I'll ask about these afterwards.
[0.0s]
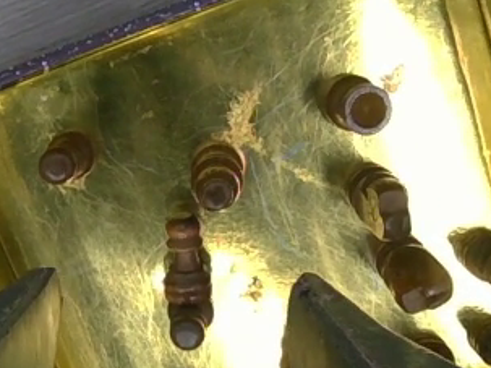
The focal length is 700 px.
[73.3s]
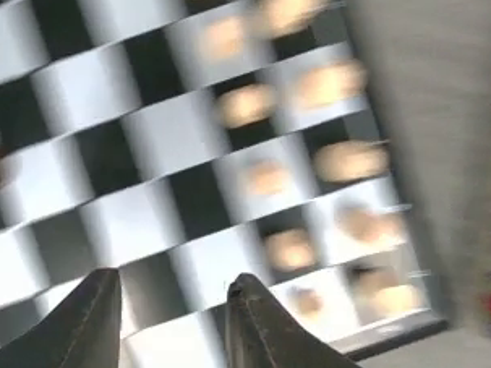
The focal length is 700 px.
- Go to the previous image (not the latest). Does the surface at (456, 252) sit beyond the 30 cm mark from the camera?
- No.
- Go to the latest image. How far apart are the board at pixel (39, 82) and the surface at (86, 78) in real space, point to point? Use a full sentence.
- The distance separating the board at pixel (39, 82) and the surface at (86, 78) is roughly 2.1 cm.
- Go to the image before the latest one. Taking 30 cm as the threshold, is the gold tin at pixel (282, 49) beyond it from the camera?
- No.
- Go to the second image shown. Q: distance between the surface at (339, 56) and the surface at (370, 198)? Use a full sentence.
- The segment joining the surface at (339, 56) and the surface at (370, 198) has a length of 6.5 cm.
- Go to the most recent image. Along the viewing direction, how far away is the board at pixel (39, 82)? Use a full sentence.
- Measured from the camera, the board at pixel (39, 82) is 30.5 cm away.
